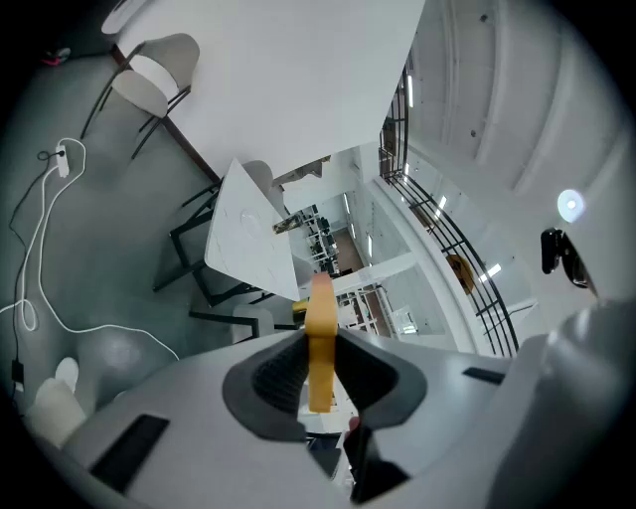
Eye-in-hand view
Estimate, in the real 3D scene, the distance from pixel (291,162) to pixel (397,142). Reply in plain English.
Straight-line distance, pixel (291,162) to pixel (397,142): 320 cm.
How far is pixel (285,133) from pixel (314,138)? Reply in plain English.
The real-world distance between pixel (285,133) and pixel (314,138) is approximately 32 cm.
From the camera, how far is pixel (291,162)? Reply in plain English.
The estimated depth of pixel (291,162) from the camera is 161 cm.
